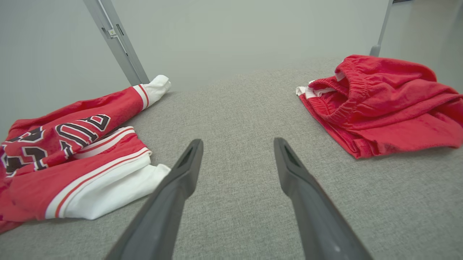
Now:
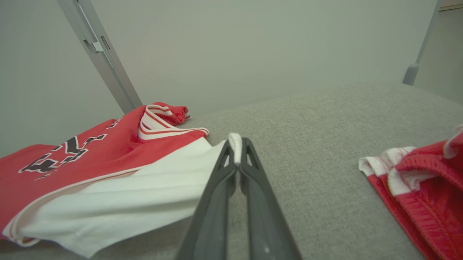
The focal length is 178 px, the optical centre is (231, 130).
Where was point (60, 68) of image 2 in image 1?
[81, 52]
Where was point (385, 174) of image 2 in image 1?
[305, 92]
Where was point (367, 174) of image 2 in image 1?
[299, 94]
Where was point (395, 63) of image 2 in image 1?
[359, 44]
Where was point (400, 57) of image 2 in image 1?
[363, 39]
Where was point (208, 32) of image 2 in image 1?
[204, 20]
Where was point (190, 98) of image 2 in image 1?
[190, 76]
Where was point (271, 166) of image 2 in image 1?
[248, 97]
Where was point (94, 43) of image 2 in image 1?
[110, 30]
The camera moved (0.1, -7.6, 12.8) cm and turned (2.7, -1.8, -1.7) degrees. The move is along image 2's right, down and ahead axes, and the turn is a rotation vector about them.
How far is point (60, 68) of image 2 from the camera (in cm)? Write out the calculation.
In image 1: (81, 52)
Lens distortion: too large to triangulate
Estimated depth ≈ 48.5 cm
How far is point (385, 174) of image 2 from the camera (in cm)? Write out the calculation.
In image 1: (305, 92)
Lens distortion: small
Without the rotation = (305, 92) rotated by (-2.7, 1.8, 1.7) degrees = (312, 103)
Shift in x = 312 - 385 = -73 px
Pixels from centre = 312 - 231 = 81 px
Depth = (focal length * move right - pixels from centre * move ahead) / shift = (178 * 0.1 - 81 * 12.8) / (-73) = (17.8 - 1036.8) / (-73) = -1019 / (-73) = 14.0 cm
